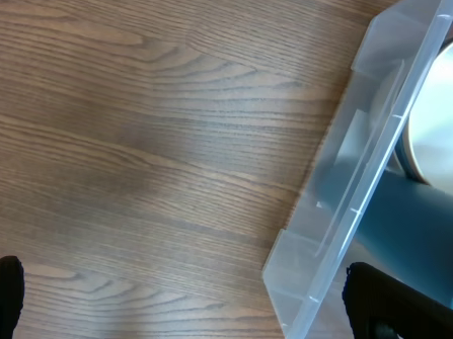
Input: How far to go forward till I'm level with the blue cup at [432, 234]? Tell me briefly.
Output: 129 mm more.
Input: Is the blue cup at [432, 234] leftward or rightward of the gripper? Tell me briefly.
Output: For the blue cup at [432, 234], it's right.
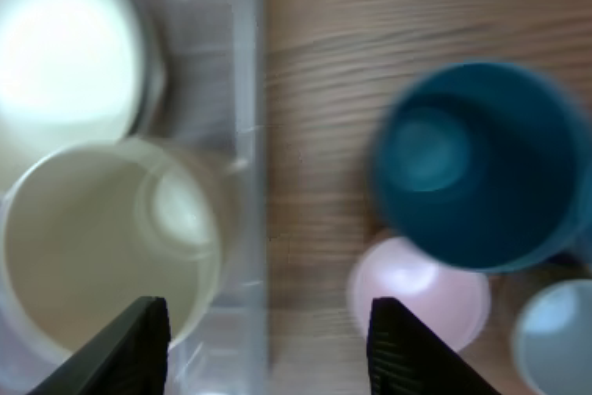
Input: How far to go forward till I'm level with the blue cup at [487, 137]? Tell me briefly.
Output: 236 mm more.
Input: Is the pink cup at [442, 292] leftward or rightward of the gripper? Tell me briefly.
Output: For the pink cup at [442, 292], it's right.
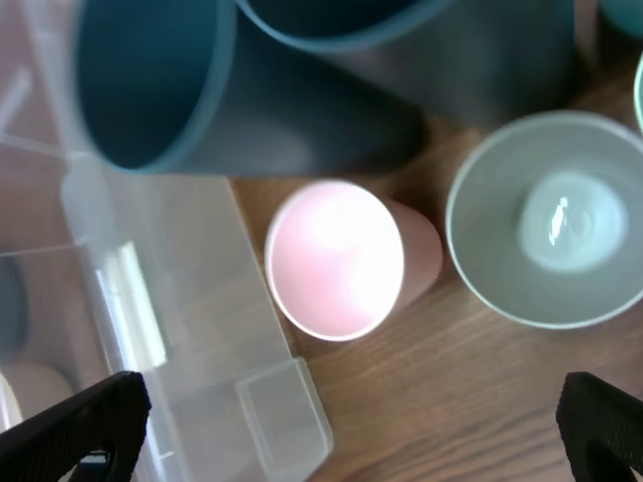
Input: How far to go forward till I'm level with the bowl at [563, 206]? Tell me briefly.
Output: 141 mm more.
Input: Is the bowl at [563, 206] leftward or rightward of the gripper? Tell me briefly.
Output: For the bowl at [563, 206], it's right.
